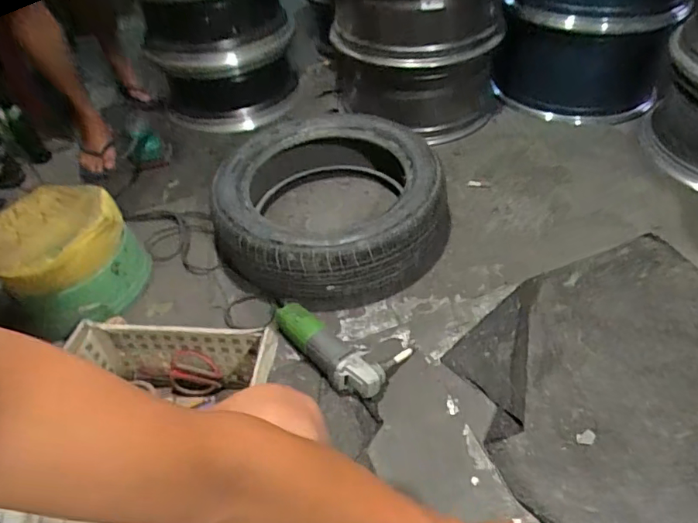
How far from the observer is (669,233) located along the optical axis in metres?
1.097

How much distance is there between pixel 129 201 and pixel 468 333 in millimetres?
950

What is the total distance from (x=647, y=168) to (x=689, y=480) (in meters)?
0.849

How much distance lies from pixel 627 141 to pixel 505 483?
3.412 ft

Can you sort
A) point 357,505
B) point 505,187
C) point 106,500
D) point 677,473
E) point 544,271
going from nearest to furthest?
point 106,500 < point 357,505 < point 677,473 < point 544,271 < point 505,187

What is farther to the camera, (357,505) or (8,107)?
(8,107)

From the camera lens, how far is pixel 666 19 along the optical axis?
1.286 metres

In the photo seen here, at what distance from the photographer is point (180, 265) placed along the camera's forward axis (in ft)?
3.640

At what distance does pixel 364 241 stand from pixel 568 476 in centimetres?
50.1

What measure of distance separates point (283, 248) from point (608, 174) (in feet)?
2.839

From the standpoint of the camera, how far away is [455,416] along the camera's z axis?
2.623ft

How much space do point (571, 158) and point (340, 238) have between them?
0.745 meters

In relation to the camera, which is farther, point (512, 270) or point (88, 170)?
point (88, 170)

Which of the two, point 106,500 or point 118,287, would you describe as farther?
point 118,287

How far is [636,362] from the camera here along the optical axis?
2.800 ft

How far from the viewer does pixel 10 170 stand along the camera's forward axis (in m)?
1.362

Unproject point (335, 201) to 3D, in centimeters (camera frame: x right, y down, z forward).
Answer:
(-3.5, -15.7, 130.8)

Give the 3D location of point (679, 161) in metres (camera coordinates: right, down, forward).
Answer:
(0.849, -0.257, 1.242)

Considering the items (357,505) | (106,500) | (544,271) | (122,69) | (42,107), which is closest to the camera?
(106,500)

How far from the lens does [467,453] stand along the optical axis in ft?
2.490

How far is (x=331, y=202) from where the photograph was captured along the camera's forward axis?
131.2 cm

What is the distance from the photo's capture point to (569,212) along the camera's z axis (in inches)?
45.46

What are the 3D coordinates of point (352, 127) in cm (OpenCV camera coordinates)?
(0.9, -32.7, 121.5)
